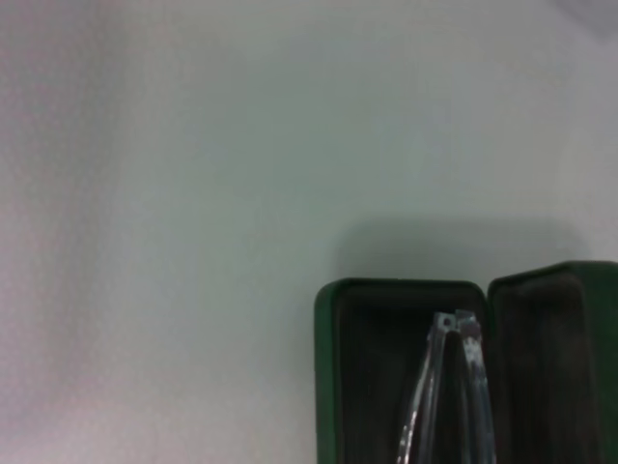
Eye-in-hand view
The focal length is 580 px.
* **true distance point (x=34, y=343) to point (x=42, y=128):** 7.2 cm
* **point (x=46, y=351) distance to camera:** 18.9 cm
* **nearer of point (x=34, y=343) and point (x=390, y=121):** point (x=34, y=343)
